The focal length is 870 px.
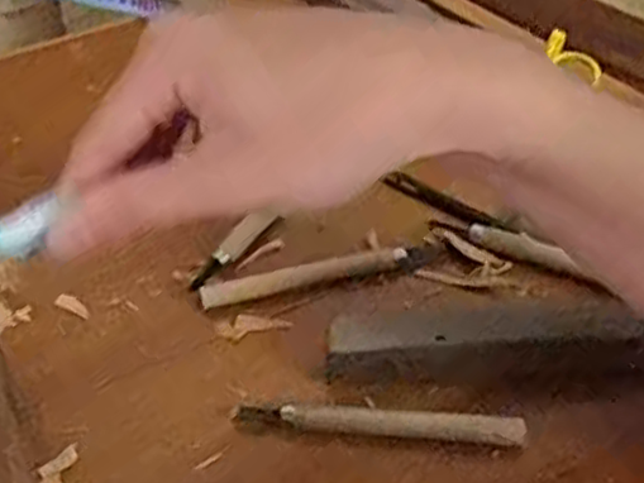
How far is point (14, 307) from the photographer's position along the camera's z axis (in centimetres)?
42.9

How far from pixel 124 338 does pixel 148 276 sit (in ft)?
0.128

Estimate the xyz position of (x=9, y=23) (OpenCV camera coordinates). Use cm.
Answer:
(-30.3, -21.2, 83.0)

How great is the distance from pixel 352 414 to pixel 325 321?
5.3cm

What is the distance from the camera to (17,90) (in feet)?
1.982

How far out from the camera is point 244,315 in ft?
1.392

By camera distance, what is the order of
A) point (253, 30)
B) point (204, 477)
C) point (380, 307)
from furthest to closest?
point (380, 307) → point (204, 477) → point (253, 30)

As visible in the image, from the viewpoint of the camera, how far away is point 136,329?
421mm

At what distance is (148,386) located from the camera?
40.0 centimetres

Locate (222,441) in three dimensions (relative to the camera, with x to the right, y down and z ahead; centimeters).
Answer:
(-4.4, 8.8, 37.9)

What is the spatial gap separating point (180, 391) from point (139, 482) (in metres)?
0.047

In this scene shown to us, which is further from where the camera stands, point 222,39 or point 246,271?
point 246,271

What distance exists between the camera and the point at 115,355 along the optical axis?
41.2 centimetres

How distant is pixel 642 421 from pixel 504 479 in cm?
6.4

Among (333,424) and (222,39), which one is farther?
(333,424)

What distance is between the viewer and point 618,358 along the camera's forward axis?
38.2 centimetres

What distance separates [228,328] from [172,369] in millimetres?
34

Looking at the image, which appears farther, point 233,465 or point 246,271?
point 246,271

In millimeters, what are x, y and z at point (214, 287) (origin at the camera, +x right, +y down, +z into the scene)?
(-54, 23, 434)

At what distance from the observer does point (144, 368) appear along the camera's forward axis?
40.7cm

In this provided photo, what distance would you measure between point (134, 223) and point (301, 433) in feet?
0.487

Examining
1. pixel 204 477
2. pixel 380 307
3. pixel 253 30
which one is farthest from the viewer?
pixel 380 307

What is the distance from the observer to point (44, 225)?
0.269 meters
